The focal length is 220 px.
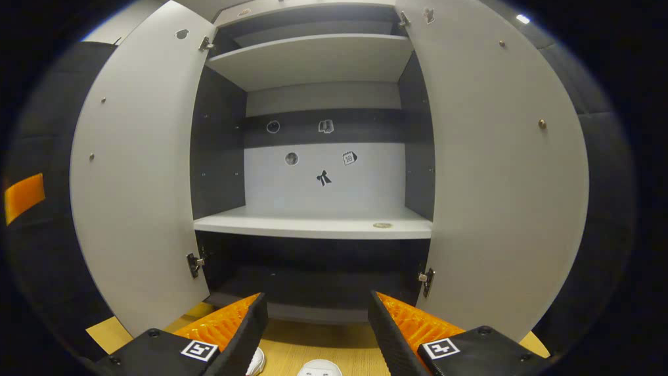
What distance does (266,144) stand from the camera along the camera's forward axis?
607 mm

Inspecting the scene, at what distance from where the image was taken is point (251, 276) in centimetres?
45.3

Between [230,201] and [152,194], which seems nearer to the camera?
[152,194]

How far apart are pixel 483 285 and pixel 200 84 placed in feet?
2.092

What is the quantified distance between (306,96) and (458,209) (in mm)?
554

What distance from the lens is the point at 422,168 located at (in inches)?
17.29

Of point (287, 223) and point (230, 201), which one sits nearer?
point (287, 223)

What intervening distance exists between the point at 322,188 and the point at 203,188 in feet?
1.078

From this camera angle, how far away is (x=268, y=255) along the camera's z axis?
58.8 centimetres

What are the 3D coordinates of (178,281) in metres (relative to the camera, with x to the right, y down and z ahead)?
(-0.286, 0.190, 0.271)

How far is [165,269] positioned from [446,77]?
1.876 ft

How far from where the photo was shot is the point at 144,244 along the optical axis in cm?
21.8

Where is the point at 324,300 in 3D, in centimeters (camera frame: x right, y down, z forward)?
(-1.6, 25.9, 37.3)

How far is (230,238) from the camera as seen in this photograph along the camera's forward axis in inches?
19.19

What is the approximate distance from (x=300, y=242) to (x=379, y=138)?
41.5 centimetres

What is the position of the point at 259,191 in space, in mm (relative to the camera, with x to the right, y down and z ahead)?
(-229, 10, 619)

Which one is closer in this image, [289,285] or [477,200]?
[477,200]

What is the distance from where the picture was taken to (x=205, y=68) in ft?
1.182

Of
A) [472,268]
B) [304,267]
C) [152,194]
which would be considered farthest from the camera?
[304,267]

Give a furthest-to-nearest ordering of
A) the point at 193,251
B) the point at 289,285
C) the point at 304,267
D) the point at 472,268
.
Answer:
the point at 304,267 > the point at 289,285 > the point at 193,251 > the point at 472,268

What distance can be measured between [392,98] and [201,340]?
69.7 cm

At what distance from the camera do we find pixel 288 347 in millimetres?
319

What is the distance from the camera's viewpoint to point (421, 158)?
1.450 feet
